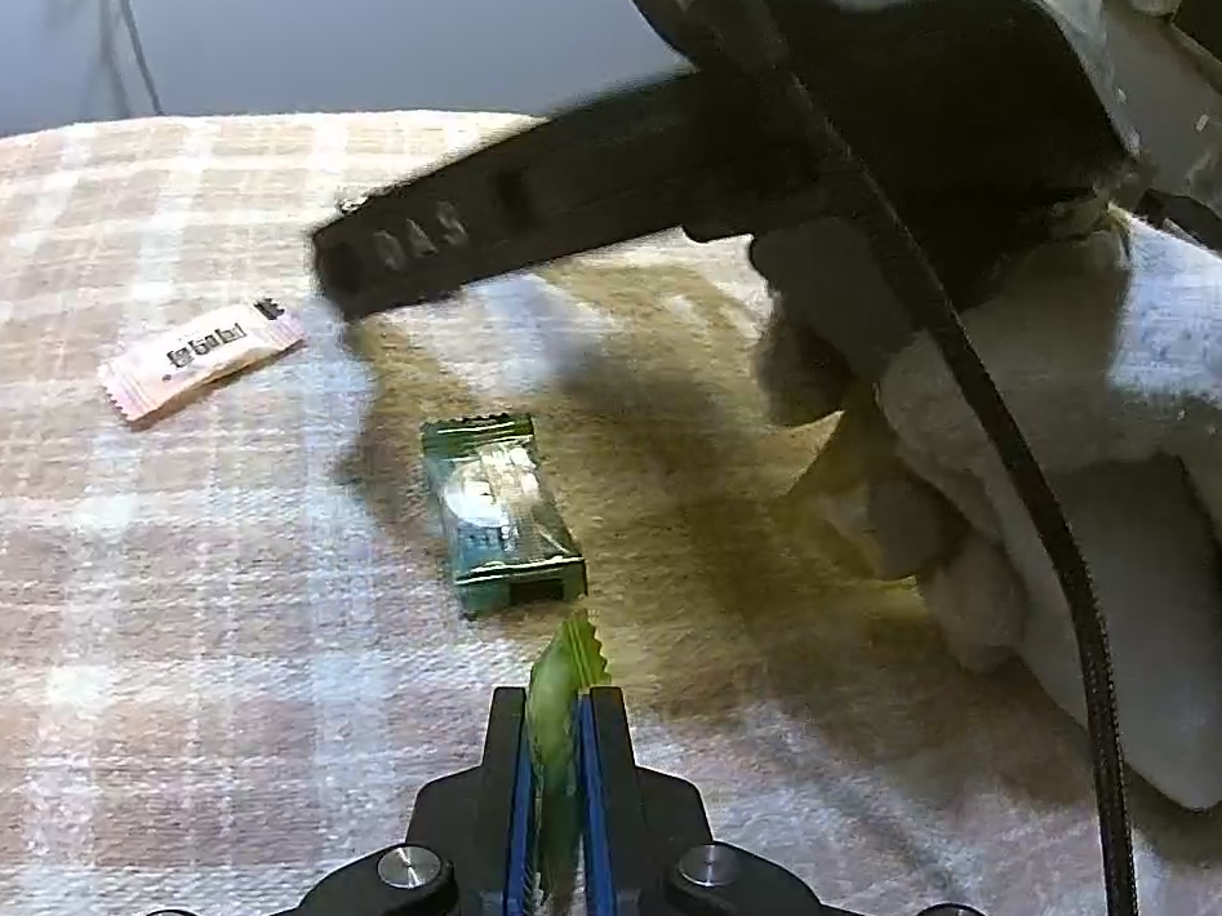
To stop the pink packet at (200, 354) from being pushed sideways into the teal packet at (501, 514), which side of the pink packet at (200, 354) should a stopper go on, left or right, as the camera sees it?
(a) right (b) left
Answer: a
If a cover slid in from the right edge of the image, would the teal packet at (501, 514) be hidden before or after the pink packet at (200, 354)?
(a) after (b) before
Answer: b
